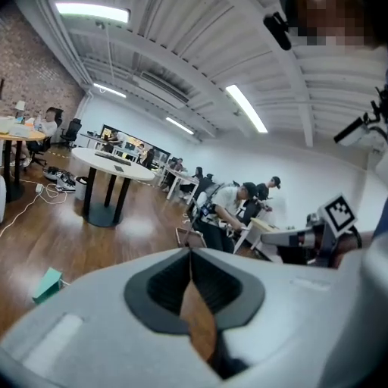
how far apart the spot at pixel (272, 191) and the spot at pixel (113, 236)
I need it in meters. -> 2.979 meters.
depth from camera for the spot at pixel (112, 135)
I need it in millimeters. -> 3560 millimeters.
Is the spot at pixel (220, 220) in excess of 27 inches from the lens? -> Yes.
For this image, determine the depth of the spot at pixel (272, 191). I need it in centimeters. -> 230.6 centimeters.
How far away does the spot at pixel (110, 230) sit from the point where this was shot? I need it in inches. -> 42.7 inches.
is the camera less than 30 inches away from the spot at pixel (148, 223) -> No.
